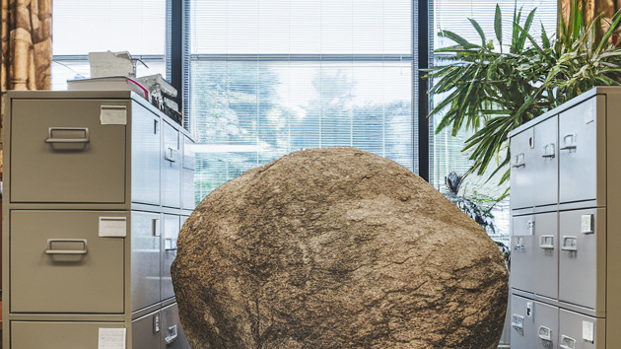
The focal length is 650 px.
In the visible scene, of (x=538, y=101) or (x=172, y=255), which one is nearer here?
(x=172, y=255)

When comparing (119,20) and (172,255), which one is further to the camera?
(119,20)

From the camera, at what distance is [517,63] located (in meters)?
3.53

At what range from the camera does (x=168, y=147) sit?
2.46 meters

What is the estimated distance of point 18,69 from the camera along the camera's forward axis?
4504 millimetres

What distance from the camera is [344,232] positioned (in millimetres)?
2201

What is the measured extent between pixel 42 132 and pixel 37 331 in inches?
24.1

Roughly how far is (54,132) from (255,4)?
294cm

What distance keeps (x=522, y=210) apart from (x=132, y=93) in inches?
64.0

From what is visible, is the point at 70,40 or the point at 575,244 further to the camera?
the point at 70,40

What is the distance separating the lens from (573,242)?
7.13 feet

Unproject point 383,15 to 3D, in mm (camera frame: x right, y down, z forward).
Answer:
(527, -1112, 4729)

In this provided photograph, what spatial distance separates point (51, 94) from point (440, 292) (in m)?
1.36

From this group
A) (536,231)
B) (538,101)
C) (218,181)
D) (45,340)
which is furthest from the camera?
(218,181)

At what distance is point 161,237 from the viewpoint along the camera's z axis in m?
2.38

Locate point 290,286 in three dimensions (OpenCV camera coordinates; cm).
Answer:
(-7, 38, 219)

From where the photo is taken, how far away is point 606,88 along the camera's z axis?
2031 millimetres

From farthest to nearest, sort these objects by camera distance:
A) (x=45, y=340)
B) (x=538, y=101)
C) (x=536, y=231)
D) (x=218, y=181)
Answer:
(x=218, y=181), (x=538, y=101), (x=536, y=231), (x=45, y=340)

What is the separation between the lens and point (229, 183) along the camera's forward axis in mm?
2595

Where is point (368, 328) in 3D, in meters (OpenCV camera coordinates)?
(0.19, 0.51, 2.07)

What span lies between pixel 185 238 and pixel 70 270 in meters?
0.53

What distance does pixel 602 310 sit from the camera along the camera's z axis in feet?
6.47

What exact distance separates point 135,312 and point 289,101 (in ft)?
9.30
